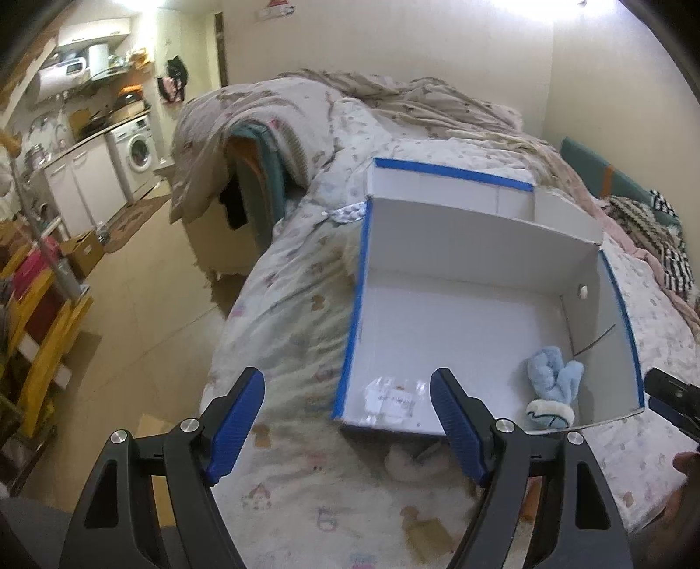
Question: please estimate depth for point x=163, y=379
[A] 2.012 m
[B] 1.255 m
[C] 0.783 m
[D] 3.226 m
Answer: [C]

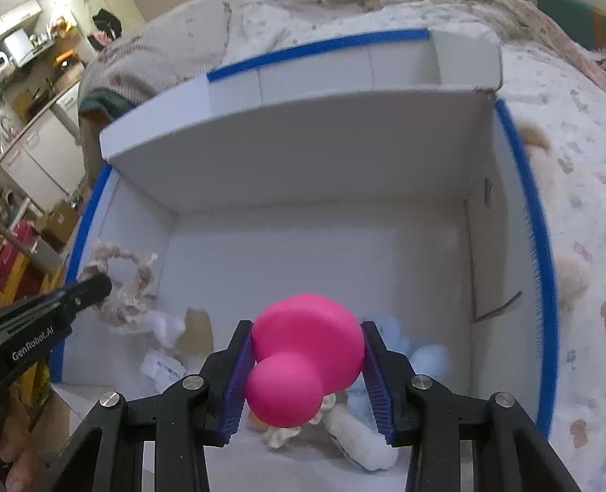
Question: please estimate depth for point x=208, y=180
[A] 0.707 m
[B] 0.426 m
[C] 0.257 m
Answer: [C]

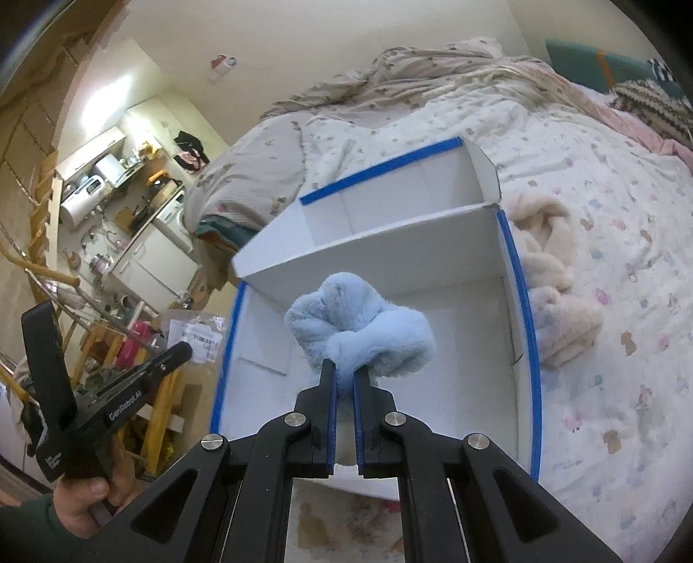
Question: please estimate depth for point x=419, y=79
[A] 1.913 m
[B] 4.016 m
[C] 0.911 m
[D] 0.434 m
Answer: [C]

